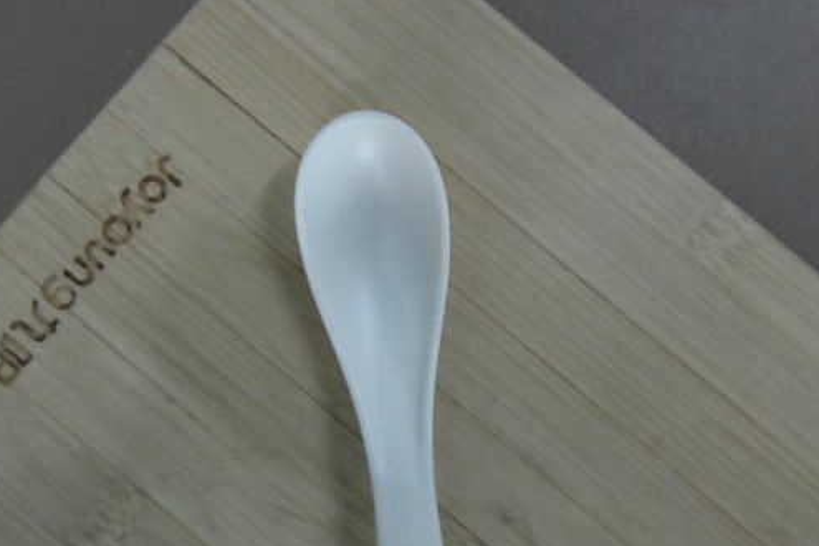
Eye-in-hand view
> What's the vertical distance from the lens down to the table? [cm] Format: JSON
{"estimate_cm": 20.9}
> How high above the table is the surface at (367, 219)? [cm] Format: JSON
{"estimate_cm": 2.9}
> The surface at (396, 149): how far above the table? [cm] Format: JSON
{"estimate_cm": 3.2}
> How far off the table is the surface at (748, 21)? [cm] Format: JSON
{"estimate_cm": 0.0}
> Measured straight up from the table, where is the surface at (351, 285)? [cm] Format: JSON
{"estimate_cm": 2.7}
